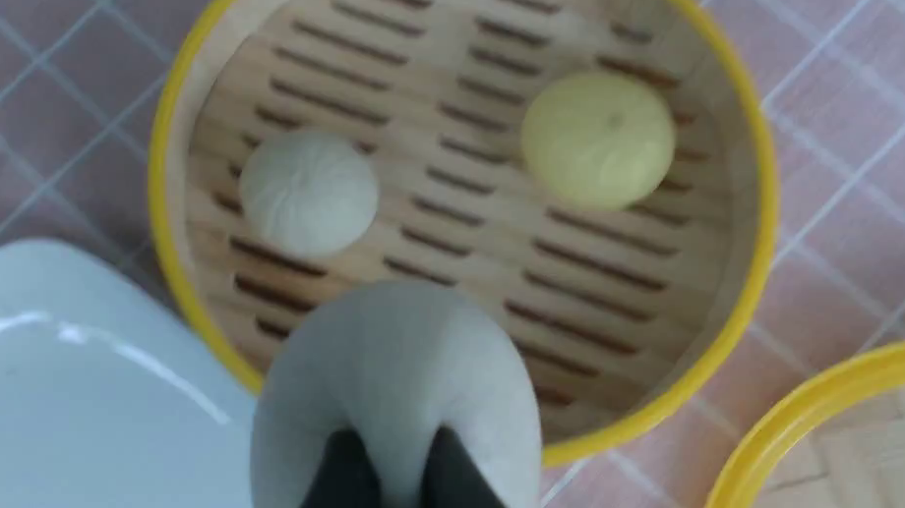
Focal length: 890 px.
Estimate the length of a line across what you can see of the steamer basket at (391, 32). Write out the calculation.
Actual size ≈ 22.3 cm
Edges: (164, 92), (772, 241)
Size in pixels = √((772 − 164)² + (241 − 92)²) = 626 px
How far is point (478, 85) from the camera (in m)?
0.363
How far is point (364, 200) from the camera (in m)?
0.332
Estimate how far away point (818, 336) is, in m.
0.358
